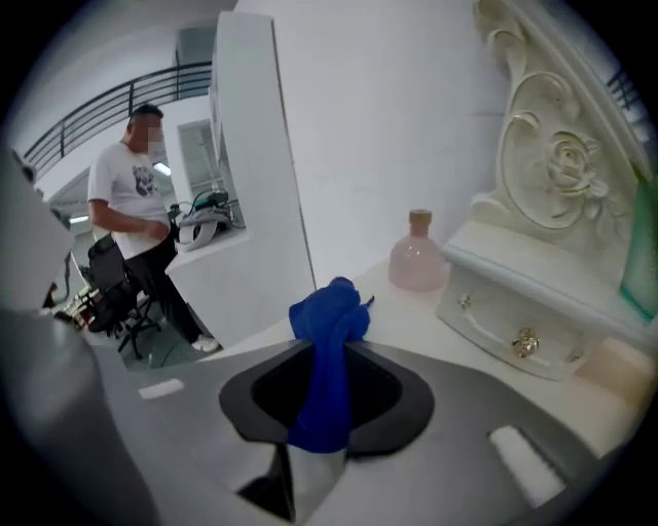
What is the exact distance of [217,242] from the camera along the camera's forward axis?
60.7 cm

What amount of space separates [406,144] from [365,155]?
0.350ft

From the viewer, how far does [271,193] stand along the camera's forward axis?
58.1 centimetres

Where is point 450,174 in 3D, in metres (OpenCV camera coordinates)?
(0.199, -0.145, 0.197)

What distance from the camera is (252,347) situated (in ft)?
0.500

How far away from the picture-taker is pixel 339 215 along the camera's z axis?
1.567 feet

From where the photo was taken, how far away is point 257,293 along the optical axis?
677 millimetres

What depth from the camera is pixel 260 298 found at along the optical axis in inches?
27.31

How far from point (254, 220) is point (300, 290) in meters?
0.425

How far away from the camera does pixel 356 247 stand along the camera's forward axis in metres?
0.471

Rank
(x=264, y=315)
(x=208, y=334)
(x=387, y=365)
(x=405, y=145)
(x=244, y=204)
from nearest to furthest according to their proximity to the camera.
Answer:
(x=387, y=365), (x=405, y=145), (x=244, y=204), (x=264, y=315), (x=208, y=334)

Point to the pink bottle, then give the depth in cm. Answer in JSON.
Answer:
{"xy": [418, 261], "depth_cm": 18.2}

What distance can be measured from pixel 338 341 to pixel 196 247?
0.771 meters

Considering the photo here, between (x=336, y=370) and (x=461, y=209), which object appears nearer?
(x=336, y=370)

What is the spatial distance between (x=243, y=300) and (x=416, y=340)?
0.709 m

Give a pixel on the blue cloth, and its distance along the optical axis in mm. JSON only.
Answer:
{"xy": [327, 321], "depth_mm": 104}

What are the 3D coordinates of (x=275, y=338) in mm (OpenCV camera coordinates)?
(-63, 89, 163)

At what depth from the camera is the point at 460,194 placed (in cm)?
19.9

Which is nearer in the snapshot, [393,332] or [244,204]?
[393,332]

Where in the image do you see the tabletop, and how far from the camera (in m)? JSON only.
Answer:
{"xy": [431, 317], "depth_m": 0.156}
